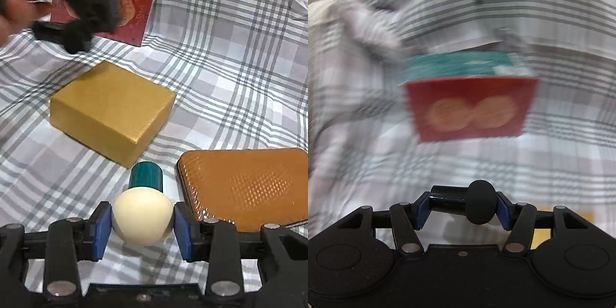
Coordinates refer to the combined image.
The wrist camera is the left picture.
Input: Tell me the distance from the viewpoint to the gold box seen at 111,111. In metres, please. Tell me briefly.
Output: The gold box seen at 111,111 appears at a camera distance of 0.227 metres.
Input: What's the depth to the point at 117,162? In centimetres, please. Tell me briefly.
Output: The distance from the camera to the point at 117,162 is 23.2 centimetres.
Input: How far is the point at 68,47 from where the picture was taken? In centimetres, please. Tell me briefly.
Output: Relative to the camera, the point at 68,47 sits at a depth of 20.8 centimetres.
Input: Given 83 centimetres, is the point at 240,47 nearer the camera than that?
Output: yes
